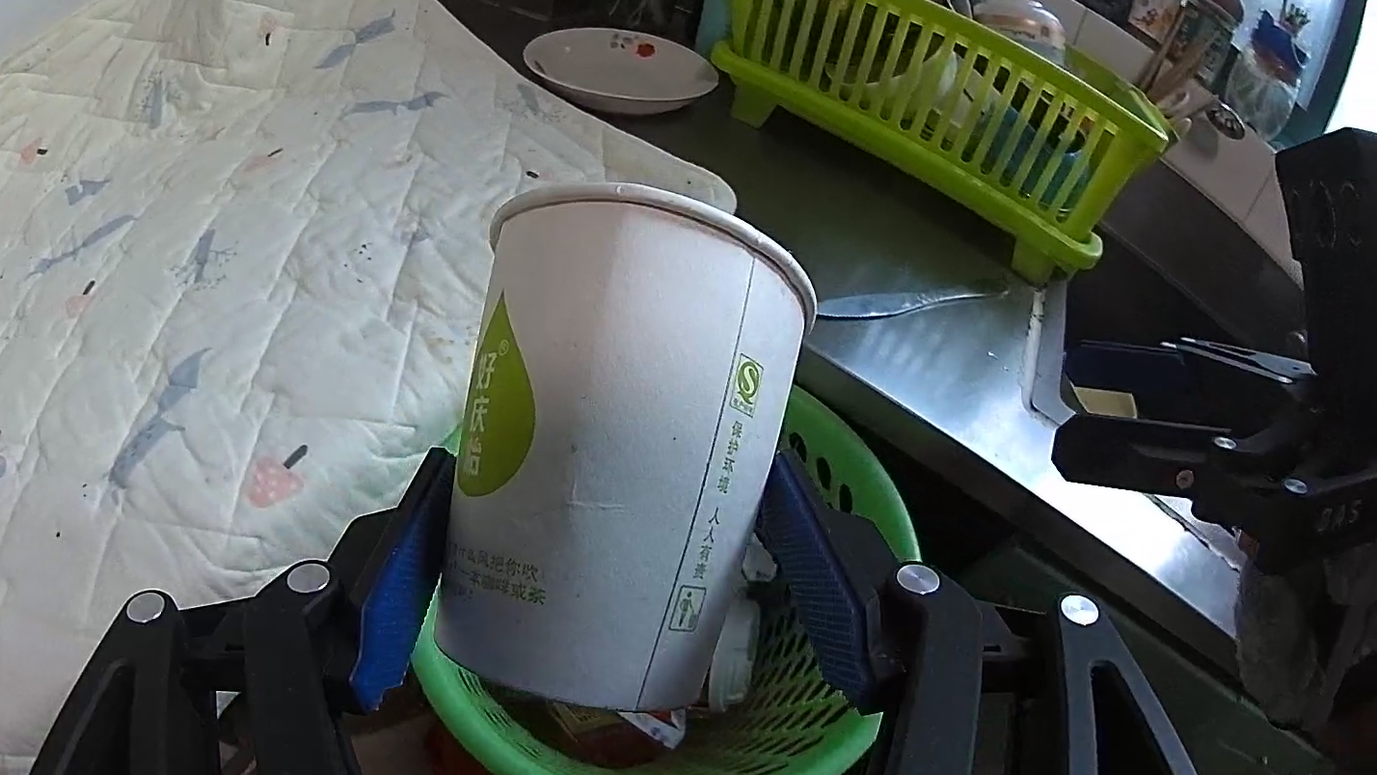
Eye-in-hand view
Query: is the paper cup at <628, 457> thinner than 3 cm across
Result: no
Query: Camera-to-paper cup at <628, 457> range?
Result: 8.7 cm
